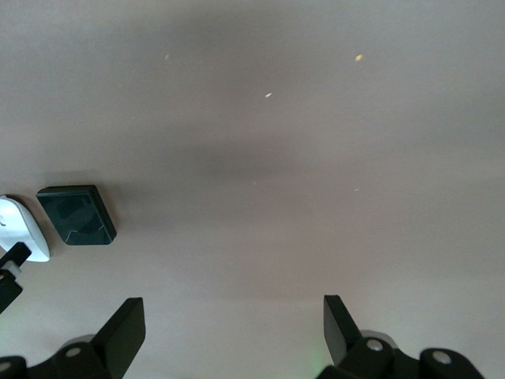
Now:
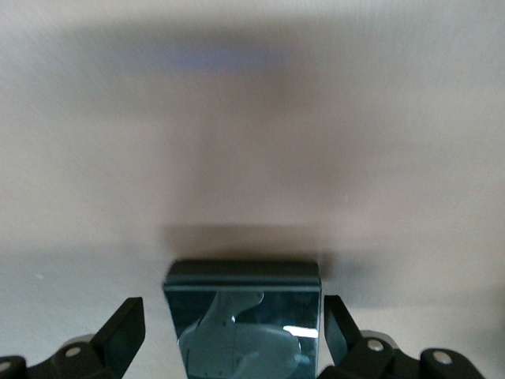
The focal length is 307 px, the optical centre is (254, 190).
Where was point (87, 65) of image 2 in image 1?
[442, 85]
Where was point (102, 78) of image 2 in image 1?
[446, 90]
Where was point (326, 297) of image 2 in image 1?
on the gripper
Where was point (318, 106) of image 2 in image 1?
out of view
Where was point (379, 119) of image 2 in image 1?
out of view
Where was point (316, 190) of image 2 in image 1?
out of view
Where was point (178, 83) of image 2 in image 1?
[482, 91]
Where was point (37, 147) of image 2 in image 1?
[397, 121]
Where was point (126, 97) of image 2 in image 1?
[454, 98]
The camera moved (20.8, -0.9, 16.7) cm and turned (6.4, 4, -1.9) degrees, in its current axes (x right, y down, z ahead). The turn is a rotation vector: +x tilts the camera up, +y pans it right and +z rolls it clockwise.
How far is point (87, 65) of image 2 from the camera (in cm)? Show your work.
Same point in image 1: (442, 85)
Lens distortion: small
Corrected for the turn = (442, 85) rotated by (-6.4, -4, 1.9) degrees = (411, 131)
Shift in x = 411 - 87 = 324 px
Pixels from centre = 411 - 254 = 157 px
Depth = (focal length · move right - pixels from centre · move ahead) / shift = (307 · 20.8 - 157 · 16.7) / 324 = (6385.6 - 2621.9) / 324 = 3763.7 / 324 = 11.6 cm
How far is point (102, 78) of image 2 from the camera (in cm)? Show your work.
Same point in image 1: (446, 90)
Lens distortion: small
Corrected for the turn = (446, 90) rotated by (-6.4, -4, 1.9) degrees = (415, 135)
Shift in x = 415 - 102 = 313 px
Pixels from centre = 415 - 254 = 161 px
Depth = (focal length · move right - pixels from centre · move ahead) / shift = (307 · 20.8 - 161 · 16.7) / 313 = (6385.6 - 2688.7) / 313 = 3696.9 / 313 = 11.8 cm
